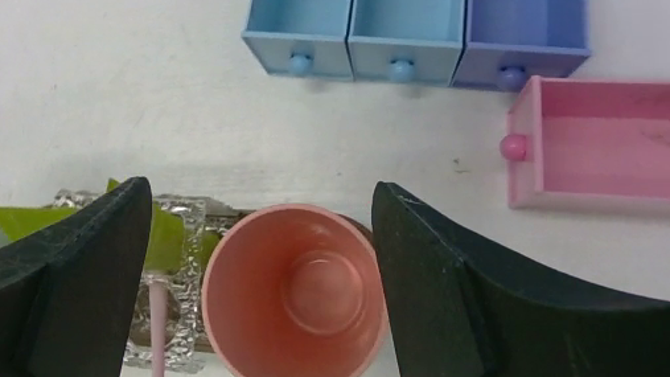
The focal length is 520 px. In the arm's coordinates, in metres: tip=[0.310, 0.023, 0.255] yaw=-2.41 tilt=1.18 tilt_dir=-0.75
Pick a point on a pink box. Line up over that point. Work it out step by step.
Pink box: at (596, 146)
Going straight down, the gripper lands at: (321, 242)
Offset right in the picture: about 0.191 m
Offset up in the picture: about 0.070 m
Picture right, in the arm's axes = (cos(yaw), sin(yaw)) = (cos(-2.41), sin(-2.41)) = (-0.744, -0.668)
Picture up, in the arm's axes = (-sin(yaw), cos(yaw)) = (0.668, -0.744)
Move = offset right * picture right + offset up * picture up = 0.191 * (-0.744, -0.668) + 0.070 * (0.668, -0.744) = (-0.095, -0.180) m
New position = tip + move = (0.310, 0.023) + (-0.095, -0.180) = (0.215, -0.157) m
Length of the move = sqrt((-0.095)^2 + (-0.180)^2) = 0.204 m
Already lined up (within 0.02 m)? 0.204 >= 0.02, so no
